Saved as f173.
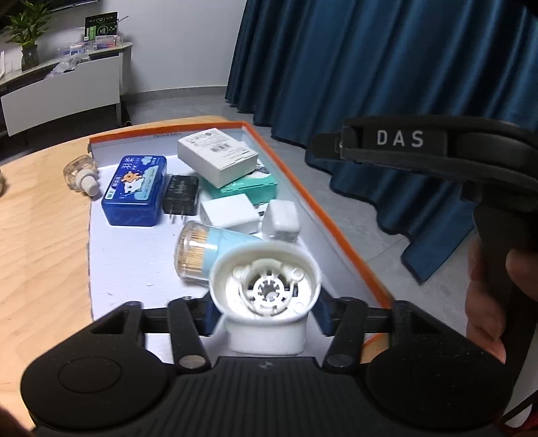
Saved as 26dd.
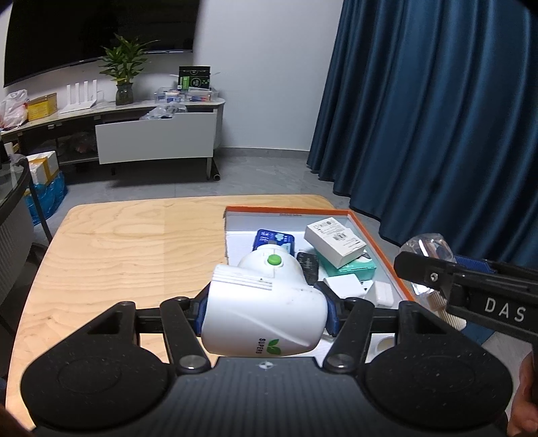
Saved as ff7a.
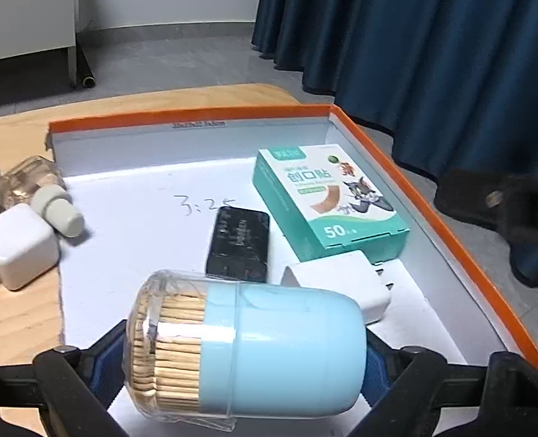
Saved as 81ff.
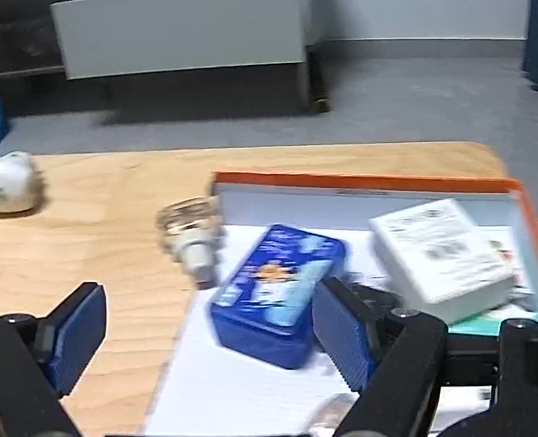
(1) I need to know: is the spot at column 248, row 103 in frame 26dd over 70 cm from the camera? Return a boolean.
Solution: True
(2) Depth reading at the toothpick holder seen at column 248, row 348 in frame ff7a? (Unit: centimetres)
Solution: 10.8 cm
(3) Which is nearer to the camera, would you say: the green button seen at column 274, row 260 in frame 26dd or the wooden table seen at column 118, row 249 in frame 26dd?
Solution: The green button
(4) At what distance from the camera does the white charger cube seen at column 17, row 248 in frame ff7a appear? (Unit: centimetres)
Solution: 19.7 cm
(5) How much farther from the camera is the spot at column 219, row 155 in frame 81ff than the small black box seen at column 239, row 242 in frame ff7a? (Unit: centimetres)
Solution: 26.0 cm
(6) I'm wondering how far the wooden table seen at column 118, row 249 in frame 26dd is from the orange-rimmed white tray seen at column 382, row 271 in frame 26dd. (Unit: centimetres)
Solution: 39.7 cm
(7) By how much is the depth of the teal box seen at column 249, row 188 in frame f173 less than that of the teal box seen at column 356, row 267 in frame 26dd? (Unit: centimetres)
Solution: 7.2 cm
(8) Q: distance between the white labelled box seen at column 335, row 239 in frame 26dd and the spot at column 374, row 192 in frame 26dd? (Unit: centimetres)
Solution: 101.5 cm
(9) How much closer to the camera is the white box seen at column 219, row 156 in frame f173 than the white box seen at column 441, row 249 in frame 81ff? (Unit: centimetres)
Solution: 4.3 cm
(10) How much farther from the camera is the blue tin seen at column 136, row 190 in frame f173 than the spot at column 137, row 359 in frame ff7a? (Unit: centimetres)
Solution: 11.1 cm
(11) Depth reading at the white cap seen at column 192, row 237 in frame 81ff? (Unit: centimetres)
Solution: 35.3 cm
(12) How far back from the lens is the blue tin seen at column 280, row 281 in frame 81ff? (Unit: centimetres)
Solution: 30.6 cm
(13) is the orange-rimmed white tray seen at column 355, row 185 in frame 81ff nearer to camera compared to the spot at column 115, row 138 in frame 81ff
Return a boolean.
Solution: True
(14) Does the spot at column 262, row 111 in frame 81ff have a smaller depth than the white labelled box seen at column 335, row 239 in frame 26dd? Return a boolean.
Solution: False
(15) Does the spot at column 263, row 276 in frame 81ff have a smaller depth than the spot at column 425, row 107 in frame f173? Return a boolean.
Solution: True
